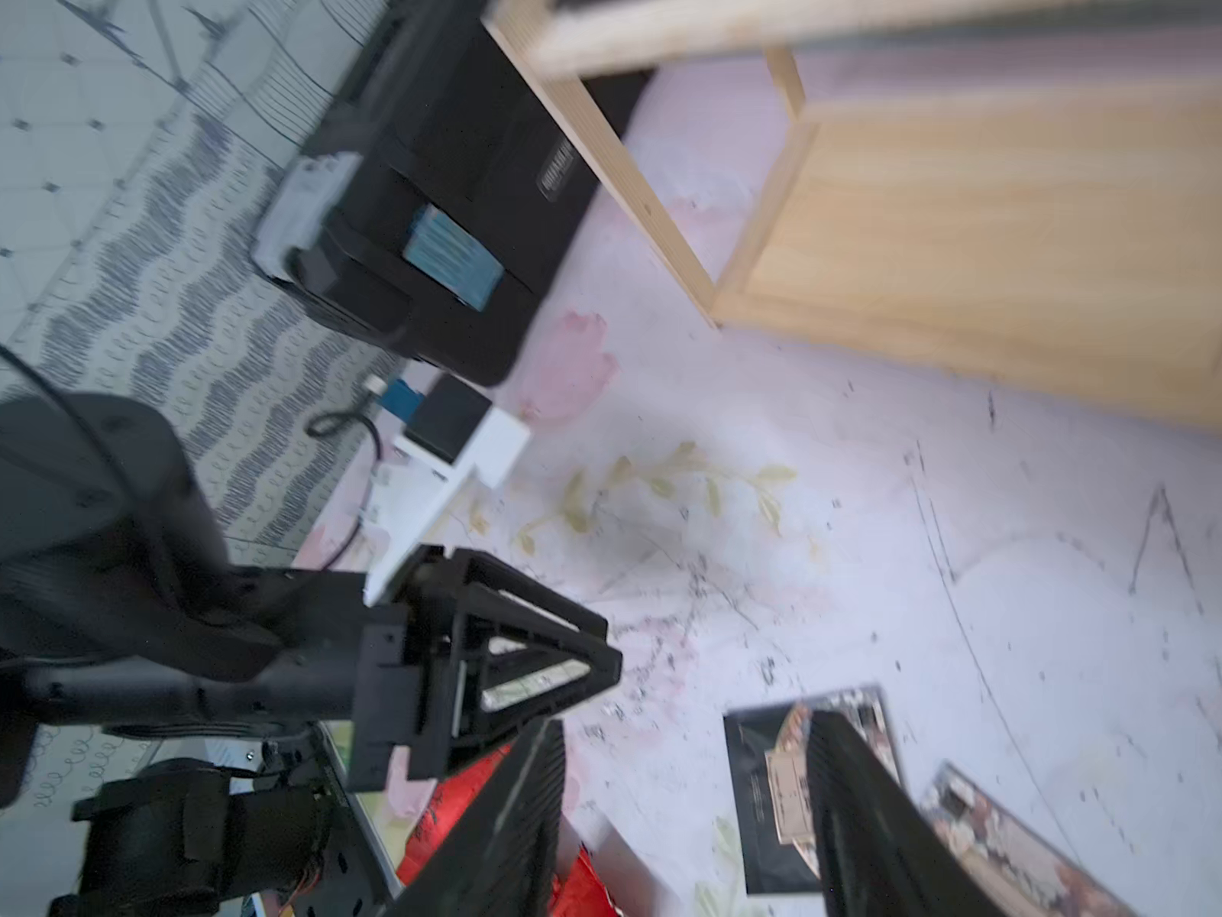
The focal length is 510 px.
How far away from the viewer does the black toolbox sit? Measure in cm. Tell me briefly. It's about 41.2 cm away.
